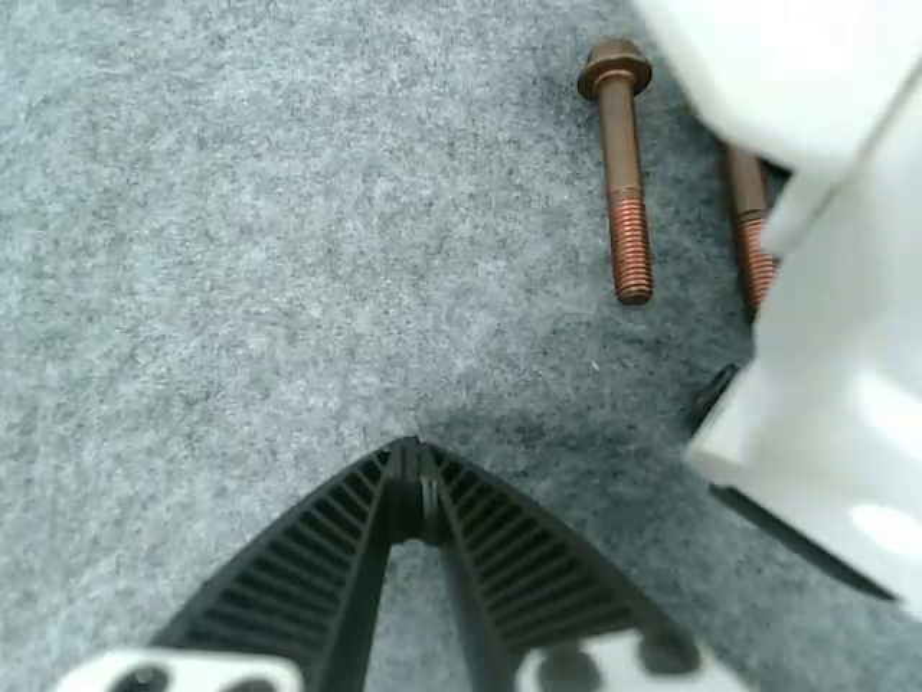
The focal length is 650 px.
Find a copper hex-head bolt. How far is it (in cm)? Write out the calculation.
Location: (615, 75)
Endpoints: (615, 39), (615, 278)
Apparent size = 278 - 39 = 239 px
Real size ≈ 6.9 cm
Depth = focal length × real size / apparent size = 650 × 6.9 / 239 = 18.8 cm
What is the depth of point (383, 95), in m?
0.199
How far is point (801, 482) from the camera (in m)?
0.076
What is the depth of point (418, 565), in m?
0.153
